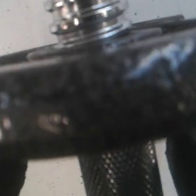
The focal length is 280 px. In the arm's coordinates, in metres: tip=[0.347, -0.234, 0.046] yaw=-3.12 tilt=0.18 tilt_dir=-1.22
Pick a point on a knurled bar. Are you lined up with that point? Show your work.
Knurled bar: pixel (122, 177)
Spot straight below the gripper: (96, 134)
Offset right in the picture ≈ 0.009 m
Offset up in the picture ≈ 0.002 m
Picture right, in the arm's axes = (cos(yaw), sin(yaw)) = (cos(-3.12), sin(-3.12)) = (-1.000, -0.022)
Picture up, in the arm's axes = (-sin(yaw), cos(yaw)) = (0.022, -1.000)
Move = offset right × picture right + offset up × picture up = 0.009 × (-1.000, -0.022) + 0.002 × (0.022, -1.000) = (-0.009, -0.002) m
Target = tip + move = (0.347, -0.234) + (-0.009, -0.002) = (0.338, -0.236) m
Length of the move = √((-0.009)² + (-0.002)²) = 0.009 m
Lined up (within 0.02 m)? 0.009 < 0.02, so yes
